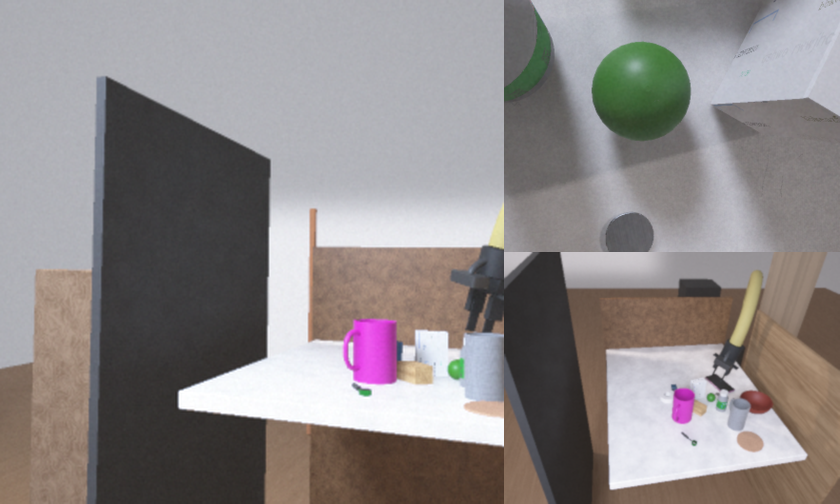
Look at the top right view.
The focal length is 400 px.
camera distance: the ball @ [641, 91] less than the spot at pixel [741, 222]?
Yes.

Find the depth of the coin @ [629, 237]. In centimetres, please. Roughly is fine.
18 cm, roughly.

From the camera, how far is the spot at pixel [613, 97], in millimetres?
Maybe 145 mm.

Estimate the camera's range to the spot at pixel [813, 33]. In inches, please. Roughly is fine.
I'd say 5 in.

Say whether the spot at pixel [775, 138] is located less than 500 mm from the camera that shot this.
Yes.

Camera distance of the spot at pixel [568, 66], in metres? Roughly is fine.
Estimated at 0.18 m.

